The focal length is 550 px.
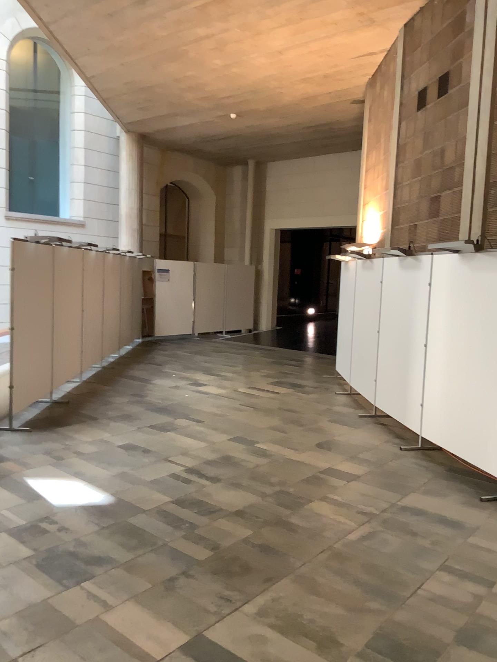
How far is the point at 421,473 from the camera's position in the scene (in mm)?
4781

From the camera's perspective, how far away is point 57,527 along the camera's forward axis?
3.54m

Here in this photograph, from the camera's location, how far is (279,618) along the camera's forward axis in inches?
107

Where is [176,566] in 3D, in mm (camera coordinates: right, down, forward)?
(-404, 1374, 3139)

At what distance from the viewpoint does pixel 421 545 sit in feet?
11.5

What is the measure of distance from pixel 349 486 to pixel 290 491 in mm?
510

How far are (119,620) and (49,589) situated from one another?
0.47 m

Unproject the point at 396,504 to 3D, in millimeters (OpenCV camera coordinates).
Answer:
(1102, 1340, 4113)

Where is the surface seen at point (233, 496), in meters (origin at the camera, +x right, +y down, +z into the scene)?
(-0.11, 1.29, 4.12)

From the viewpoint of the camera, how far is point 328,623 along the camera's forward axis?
270cm

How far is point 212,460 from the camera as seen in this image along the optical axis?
4852 mm

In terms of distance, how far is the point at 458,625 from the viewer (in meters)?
2.71

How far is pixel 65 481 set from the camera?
4277 millimetres

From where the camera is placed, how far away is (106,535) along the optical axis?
347cm
